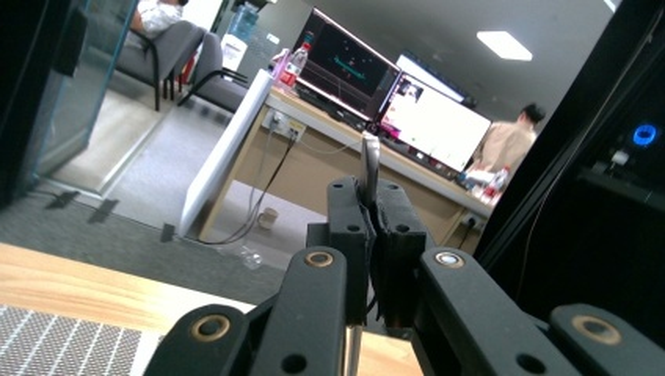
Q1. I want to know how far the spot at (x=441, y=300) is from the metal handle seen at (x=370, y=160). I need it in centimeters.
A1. Roughly 5 centimeters.

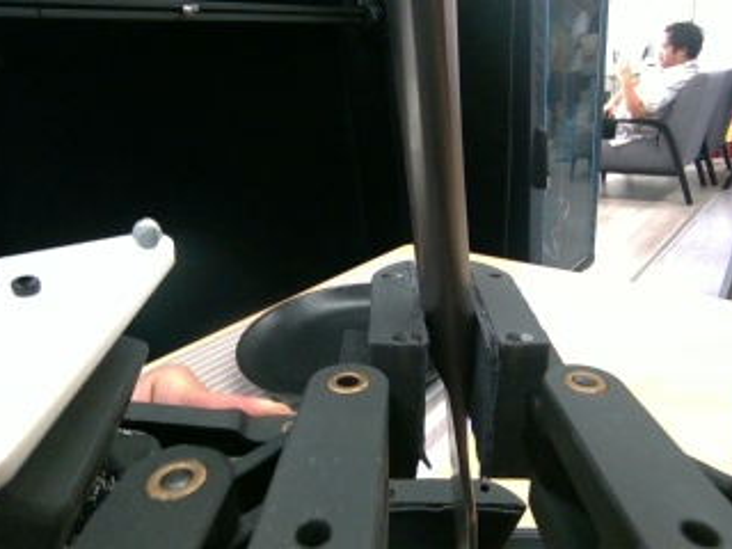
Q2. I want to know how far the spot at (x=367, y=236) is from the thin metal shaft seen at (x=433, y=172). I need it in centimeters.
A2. Roughly 158 centimeters.

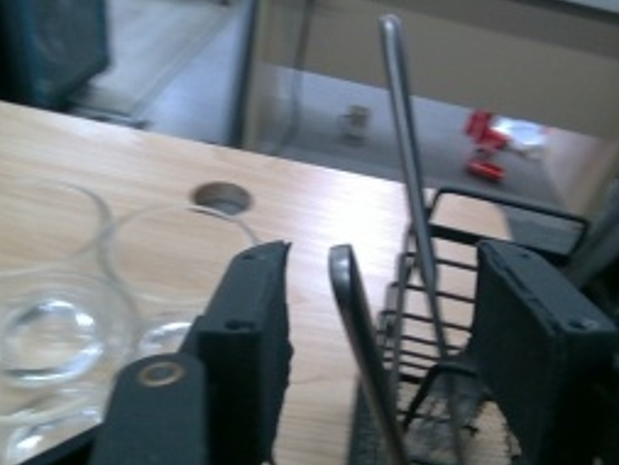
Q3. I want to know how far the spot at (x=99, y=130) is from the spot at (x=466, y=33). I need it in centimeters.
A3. Roughly 127 centimeters.

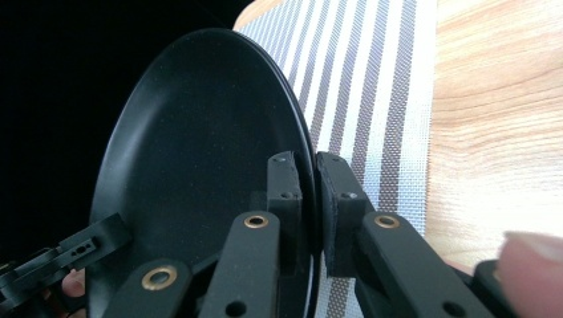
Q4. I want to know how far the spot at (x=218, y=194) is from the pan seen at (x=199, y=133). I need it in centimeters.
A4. Roughly 5 centimeters.

